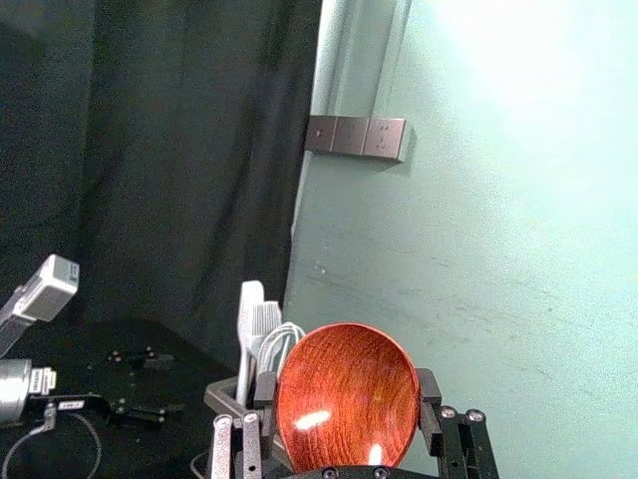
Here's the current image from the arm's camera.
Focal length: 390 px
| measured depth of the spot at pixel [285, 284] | 105.2 cm |
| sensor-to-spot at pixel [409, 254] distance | 85.3 cm |
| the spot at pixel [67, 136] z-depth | 70.8 cm |
